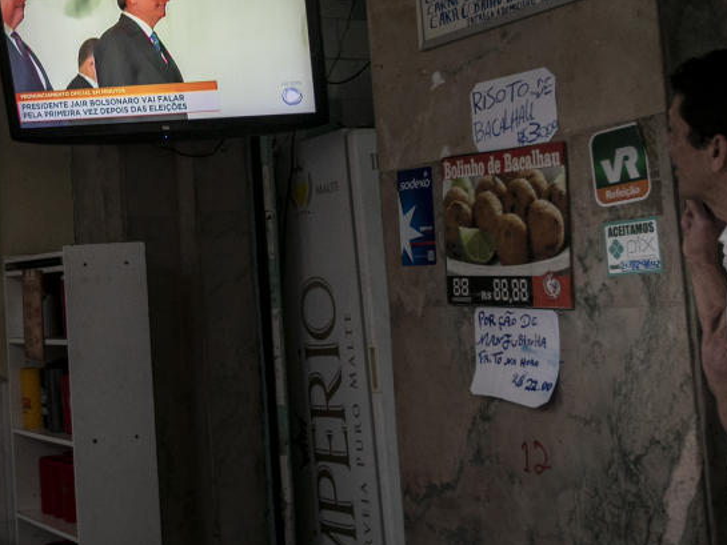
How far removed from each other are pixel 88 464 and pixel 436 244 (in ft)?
5.59

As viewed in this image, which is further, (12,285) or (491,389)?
(12,285)

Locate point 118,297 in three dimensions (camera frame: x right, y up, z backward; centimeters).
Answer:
(-86, -9, -419)

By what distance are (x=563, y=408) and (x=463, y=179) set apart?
641 mm

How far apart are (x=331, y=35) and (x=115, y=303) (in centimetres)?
152

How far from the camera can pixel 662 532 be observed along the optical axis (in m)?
2.39

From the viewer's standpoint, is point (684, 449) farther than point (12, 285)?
No

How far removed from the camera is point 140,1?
13.2 ft

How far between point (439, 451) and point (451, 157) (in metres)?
0.76

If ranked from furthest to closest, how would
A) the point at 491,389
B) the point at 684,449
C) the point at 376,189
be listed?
the point at 376,189 > the point at 491,389 > the point at 684,449

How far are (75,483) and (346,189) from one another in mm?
1383

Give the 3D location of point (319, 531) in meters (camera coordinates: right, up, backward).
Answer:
(-0.17, -0.99, -4.55)

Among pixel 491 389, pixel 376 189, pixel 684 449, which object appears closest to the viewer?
pixel 684 449

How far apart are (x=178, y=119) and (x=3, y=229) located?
4.19ft

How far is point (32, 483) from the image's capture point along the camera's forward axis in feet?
15.7

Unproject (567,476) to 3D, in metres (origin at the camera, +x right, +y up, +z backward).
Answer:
(0.46, -0.46, -2.66)

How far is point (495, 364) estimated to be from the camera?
9.38 feet

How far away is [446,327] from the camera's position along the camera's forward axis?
3.04m

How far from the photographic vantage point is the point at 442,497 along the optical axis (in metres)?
3.08

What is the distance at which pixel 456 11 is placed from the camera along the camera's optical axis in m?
2.93

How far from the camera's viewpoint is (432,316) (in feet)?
10.1

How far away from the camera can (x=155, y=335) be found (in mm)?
4499
